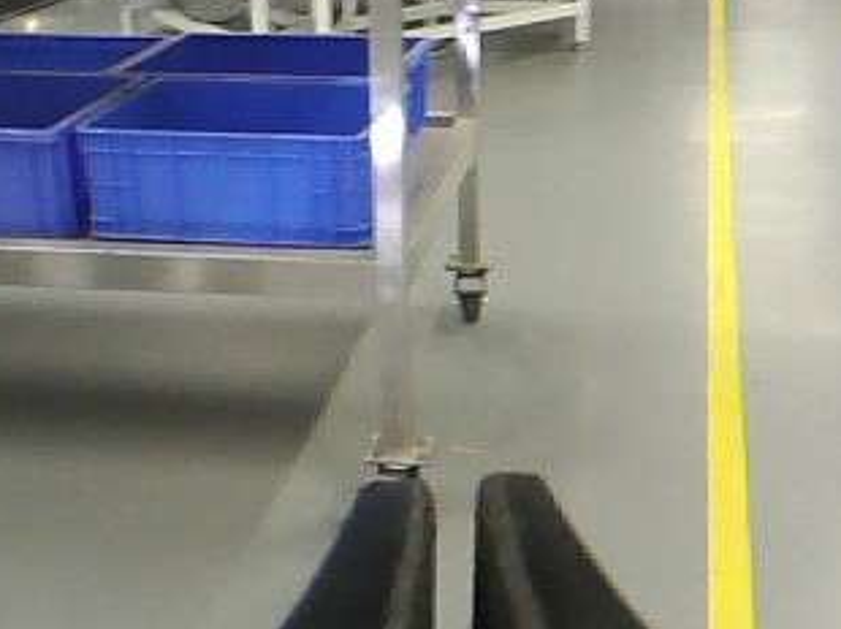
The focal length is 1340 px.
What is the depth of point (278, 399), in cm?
229.6
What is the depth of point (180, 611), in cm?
150.2
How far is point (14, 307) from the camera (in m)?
2.672
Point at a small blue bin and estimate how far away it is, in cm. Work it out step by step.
Pixel: (207, 161)
Edge pixels: (85, 162), (370, 162)
Span in the image = 370 − 85 = 285 px
Real span ≈ 40.6 cm
Depth = focal length × real span / span in the image = 1340 × 40.6 / 285 = 190.9 cm
